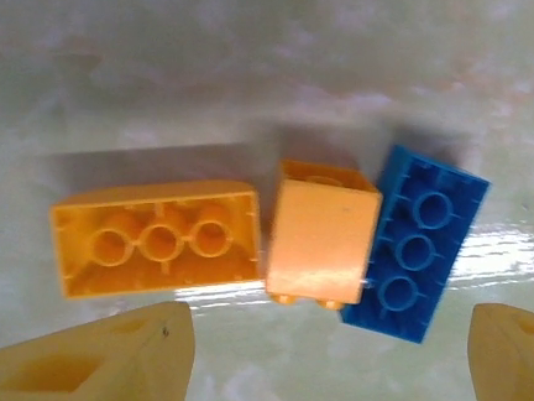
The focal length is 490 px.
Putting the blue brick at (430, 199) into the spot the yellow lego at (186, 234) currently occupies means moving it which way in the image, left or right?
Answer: left
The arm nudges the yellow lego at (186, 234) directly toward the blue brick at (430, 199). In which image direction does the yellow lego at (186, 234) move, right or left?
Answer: right
